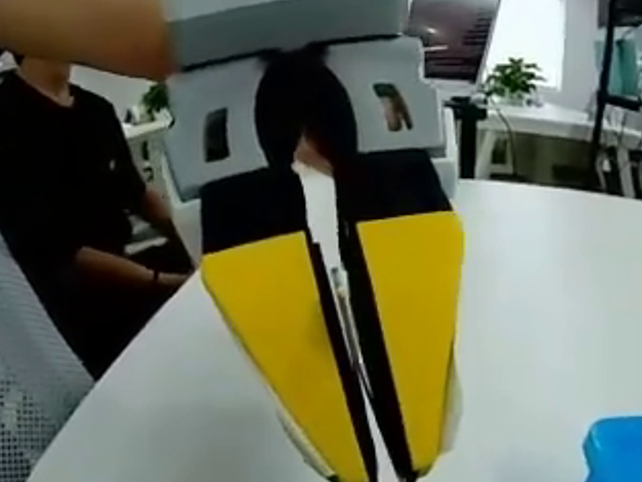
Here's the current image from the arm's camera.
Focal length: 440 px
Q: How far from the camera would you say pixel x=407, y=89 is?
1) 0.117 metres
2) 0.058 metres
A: 1
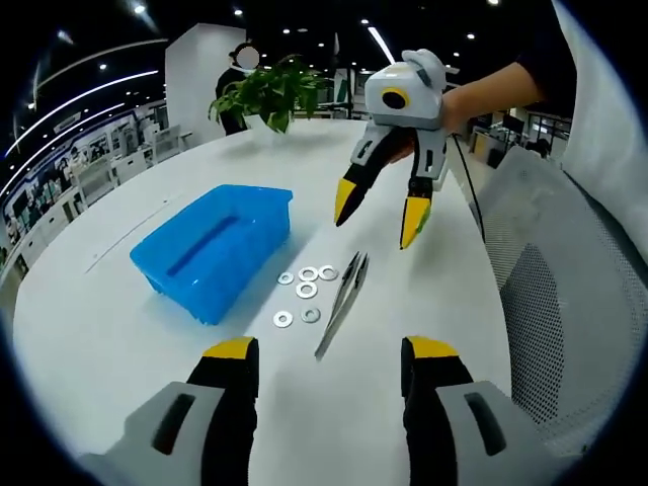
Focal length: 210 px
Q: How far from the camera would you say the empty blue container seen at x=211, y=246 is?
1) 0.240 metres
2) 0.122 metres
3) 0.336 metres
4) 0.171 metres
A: 1
